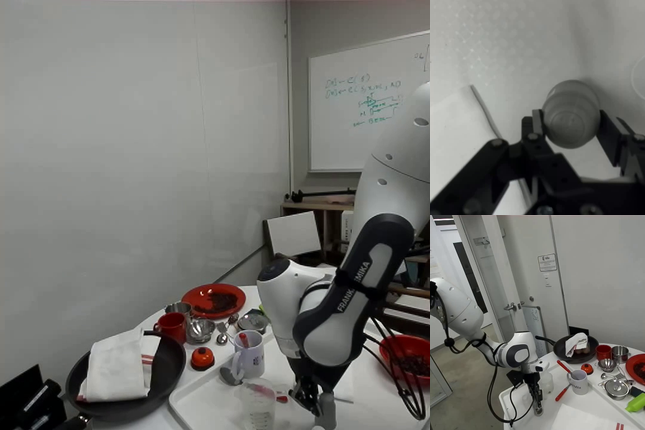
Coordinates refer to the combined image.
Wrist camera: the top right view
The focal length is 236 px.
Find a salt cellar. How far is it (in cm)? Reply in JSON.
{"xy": [571, 118], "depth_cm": 15.2}
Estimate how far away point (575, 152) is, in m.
0.229
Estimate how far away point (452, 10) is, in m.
0.236
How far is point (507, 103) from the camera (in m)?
0.238
